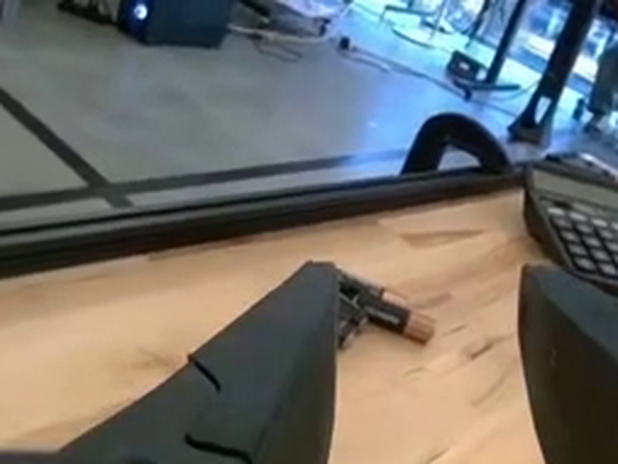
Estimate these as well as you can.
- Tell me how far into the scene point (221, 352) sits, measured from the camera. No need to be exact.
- ~3 in
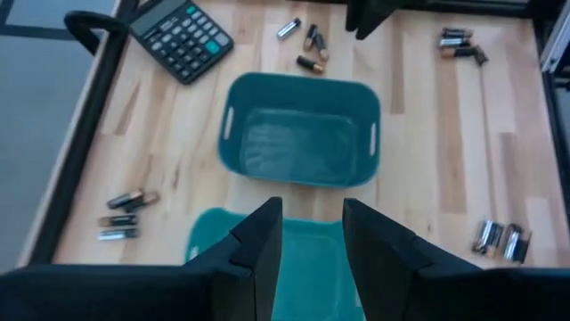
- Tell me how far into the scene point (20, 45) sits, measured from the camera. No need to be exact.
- ~57 in
